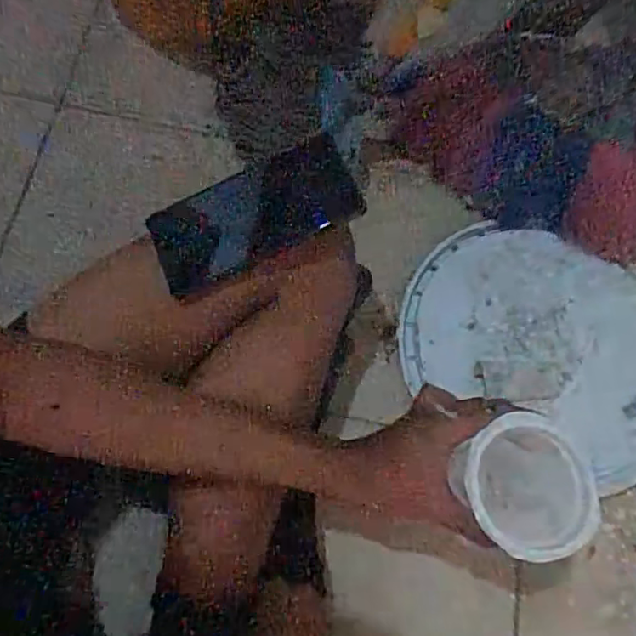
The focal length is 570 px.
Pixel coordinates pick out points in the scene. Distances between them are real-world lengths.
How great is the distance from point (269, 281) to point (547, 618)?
1.423ft

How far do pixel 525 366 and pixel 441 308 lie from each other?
0.101 metres

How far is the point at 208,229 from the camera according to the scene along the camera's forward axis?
0.398 metres

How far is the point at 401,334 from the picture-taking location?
2.013ft

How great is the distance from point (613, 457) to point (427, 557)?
0.210m

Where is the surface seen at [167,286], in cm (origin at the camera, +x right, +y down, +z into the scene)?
(-11.4, -2.5, 42.0)

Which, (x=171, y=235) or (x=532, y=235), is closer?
(x=171, y=235)

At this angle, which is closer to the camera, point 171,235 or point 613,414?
point 171,235

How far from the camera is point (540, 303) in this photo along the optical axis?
25.11 inches

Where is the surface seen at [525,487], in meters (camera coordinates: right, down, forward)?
(0.152, 0.124, 0.454)

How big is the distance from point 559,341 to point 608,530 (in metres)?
0.186

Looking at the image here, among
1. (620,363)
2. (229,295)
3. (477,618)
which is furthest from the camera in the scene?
(620,363)

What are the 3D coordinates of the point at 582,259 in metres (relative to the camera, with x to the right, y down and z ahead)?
(0.287, -0.067, 0.657)

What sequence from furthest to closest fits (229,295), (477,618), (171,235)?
(477,618)
(229,295)
(171,235)

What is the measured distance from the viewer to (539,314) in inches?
25.01

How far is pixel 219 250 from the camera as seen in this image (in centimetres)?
41.4

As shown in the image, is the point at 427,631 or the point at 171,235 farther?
the point at 427,631

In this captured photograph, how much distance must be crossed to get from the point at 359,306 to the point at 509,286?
16.9 centimetres

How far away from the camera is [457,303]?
25.04 inches

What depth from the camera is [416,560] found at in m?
0.577

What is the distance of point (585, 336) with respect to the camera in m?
0.640

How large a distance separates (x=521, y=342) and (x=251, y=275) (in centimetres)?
32.7

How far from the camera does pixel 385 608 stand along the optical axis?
1.909ft
